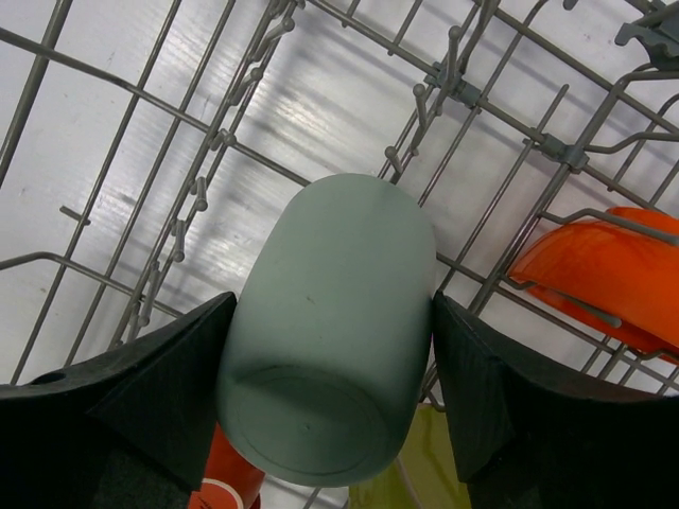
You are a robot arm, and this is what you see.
Q1. What's the z-distance of the pale green rounded cup located at (328, 330) from the camera?
A1. About 0.106 meters.

Q2. Taking the spot at pixel (634, 225) as the closer one, how much farther is the spot at pixel (256, 212)?
A2. About 0.071 meters.

Q3. What's the camera depth reading for the orange bowl located at (604, 269)?
A3. About 0.194 meters.

Q4. Quick one: the spot at pixel (203, 171) or the small orange handled cup located at (228, 472), which is farther out from the camera?
A4. The spot at pixel (203, 171).

Q5. Quick one: depth of the spot at pixel (117, 391)?
A5. About 0.073 meters.

Q6. How far is the orange bowl located at (604, 269) away from the small orange handled cup located at (228, 472)?
A6. About 0.196 meters.

Q7. Can you tell how far the spot at pixel (323, 425) is from the camera?
A7. About 0.107 meters.

